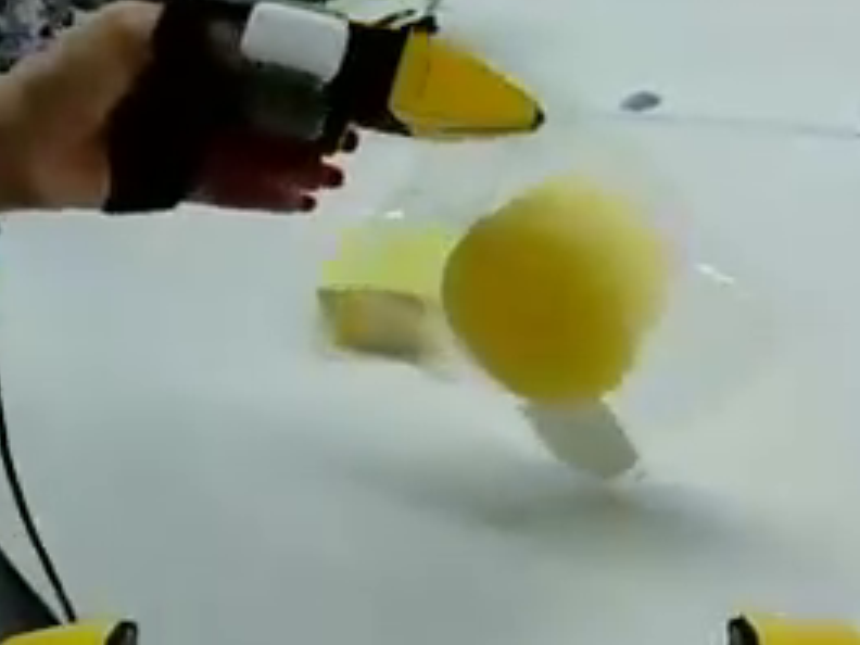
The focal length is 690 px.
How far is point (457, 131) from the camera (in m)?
0.227
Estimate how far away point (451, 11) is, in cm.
112.5
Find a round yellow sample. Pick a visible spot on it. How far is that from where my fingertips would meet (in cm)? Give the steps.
Where the fingertips would meet: at (488, 611), depth ≈ 12.8 cm
Round yellow sample: at (552, 288), depth ≈ 23.1 cm
Forward = object depth − fingertip depth = 23.1 − 12.8 = 10.3 cm
Right of the fingertips ≈ 3.0 cm
Down from the fingertips ≈ -7.0 cm
Distance = √(forward² + right² + down²) = √(10.3² + 3.0² + (-7.0)²) = 12.8 cm
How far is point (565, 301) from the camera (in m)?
0.231
